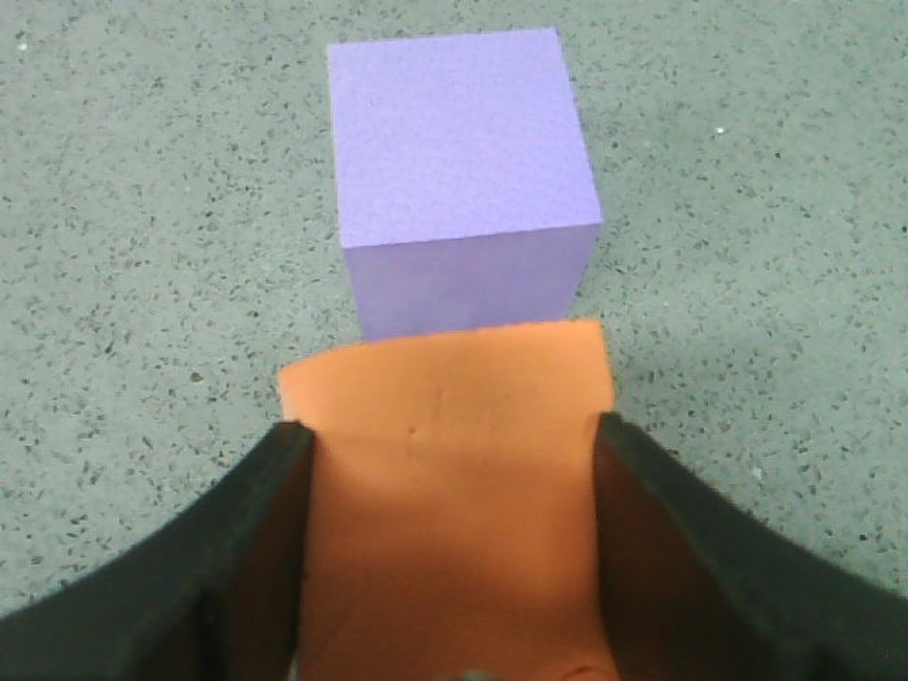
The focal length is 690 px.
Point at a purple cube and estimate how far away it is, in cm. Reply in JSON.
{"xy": [463, 178], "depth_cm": 16.4}
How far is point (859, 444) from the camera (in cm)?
19.9
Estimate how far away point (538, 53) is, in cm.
18.1
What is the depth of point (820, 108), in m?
0.252
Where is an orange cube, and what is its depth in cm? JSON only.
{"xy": [450, 468], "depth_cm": 11.3}
